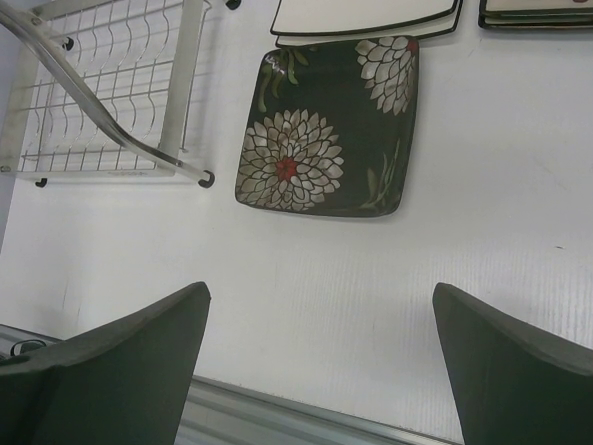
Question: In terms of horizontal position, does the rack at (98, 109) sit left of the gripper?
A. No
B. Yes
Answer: B. Yes

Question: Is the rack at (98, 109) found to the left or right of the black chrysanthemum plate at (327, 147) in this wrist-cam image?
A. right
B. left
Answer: B. left

